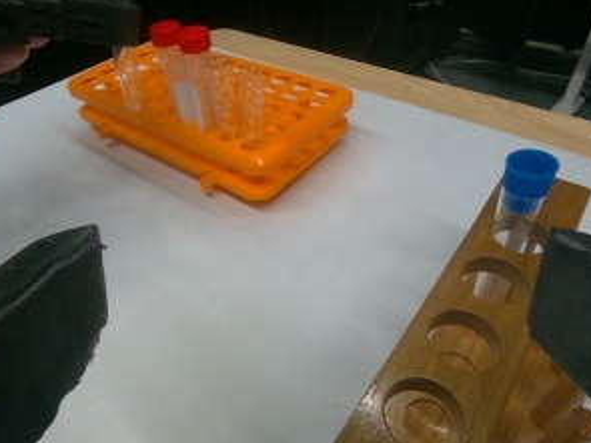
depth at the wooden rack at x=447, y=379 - 5.3 inches
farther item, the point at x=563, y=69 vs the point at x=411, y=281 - The point at x=563, y=69
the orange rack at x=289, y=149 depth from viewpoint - 12.0 inches
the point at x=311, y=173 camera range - 13.9 inches
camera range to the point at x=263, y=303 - 10.3 inches
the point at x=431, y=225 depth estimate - 12.0 inches
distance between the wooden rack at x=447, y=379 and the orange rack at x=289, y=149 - 8.0 inches
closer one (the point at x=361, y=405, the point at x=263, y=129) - The point at x=361, y=405
